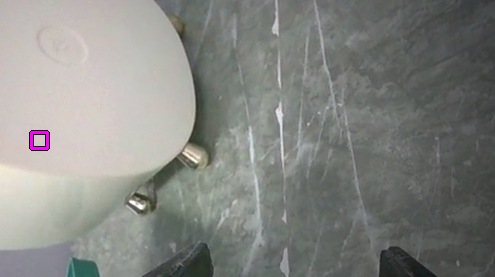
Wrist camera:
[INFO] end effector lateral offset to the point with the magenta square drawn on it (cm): 18.8 left
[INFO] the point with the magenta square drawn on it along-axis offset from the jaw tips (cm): 15.6
